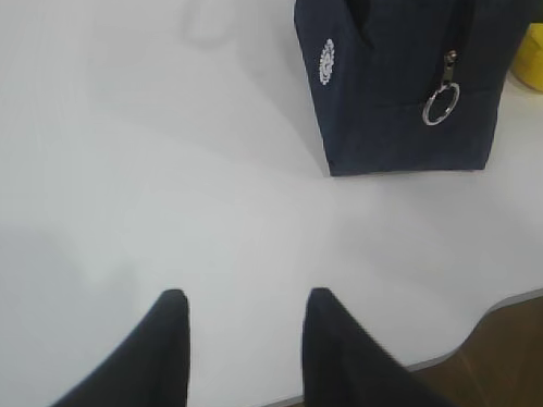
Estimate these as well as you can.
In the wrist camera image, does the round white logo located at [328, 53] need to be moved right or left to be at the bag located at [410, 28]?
Right.

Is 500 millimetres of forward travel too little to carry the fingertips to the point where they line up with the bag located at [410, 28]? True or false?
False.

